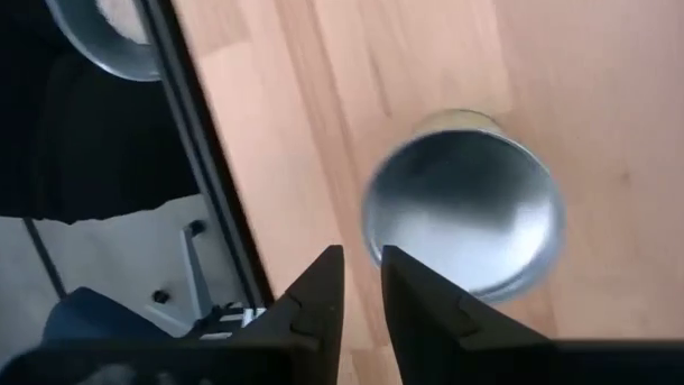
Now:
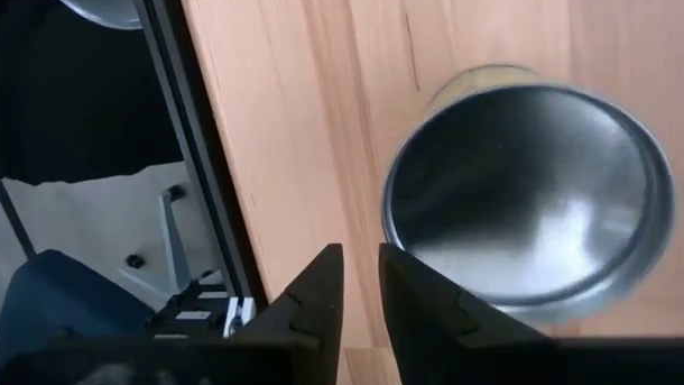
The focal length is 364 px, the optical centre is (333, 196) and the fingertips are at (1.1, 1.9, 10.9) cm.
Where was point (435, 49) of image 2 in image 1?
[404, 93]
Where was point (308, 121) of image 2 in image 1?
[303, 152]
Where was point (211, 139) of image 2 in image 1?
[223, 172]
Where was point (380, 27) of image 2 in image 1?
[356, 75]
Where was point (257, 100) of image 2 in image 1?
[259, 138]
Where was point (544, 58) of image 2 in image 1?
[493, 100]
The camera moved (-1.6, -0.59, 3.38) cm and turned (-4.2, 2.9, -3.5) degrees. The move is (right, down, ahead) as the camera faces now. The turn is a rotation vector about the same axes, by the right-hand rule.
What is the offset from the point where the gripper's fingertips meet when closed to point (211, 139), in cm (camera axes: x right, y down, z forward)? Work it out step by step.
Same point in image 1: (223, 172)
Lens distortion: small
With the camera's turn undone = (223, 172) rotated by (4.2, -2.9, 3.5) degrees = (204, 137)
Parallax in x = 204 - 211 = -7 px, too small to triangulate
Depth by eye ≈ 22.4 cm
Right of the camera = (x - centre x) * depth / focal length = (211 - 333) * 22.4 / 364 = -7.5 cm
Down from the camera = (y - centre y) * depth / focal length = (139 - 196) * 22.4 / 364 = -3.5 cm
Offset = (right, down, depth) - fingertips = (-7.5, -3.5, 22.4) - (1.1, 1.9, 10.9) = (-8.6, -5.4, 11.5) cm
Is that point where the fingertips would close? no
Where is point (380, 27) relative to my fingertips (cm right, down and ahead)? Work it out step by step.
Same point in image 1: (356, 75)
Lens distortion: small
With the camera's turn undone = (356, 75) rotated by (4.2, -2.9, 3.5) degrees = (346, 46)
Parallax in x = 346 - 380 = -34 px
Pixels from centre = 346 - 333 = 13 px
Depth = (focal length * move right - pixels from centre * move ahead) / parallax = (364 * (-1.6) - 13 * 3.38) / (-34) = (-582.4 - 43.94) / (-34) = -626.34 / (-34) = 18.4 cm
Right of the camera = (x - centre x) * depth / focal length = (380 - 333) * 18.4 / 364 = 2.4 cm
Down from the camera = (y - centre y) * depth / focal length = (27 - 196) * 18.4 / 364 = -8.5 cm
Offset = (right, down, depth) - fingertips = (2.4, -8.5, 18.4) - (1.1, 1.9, 10.9) = (1.3, -10.4, 7.5) cm
Is that point where the fingertips would close? no
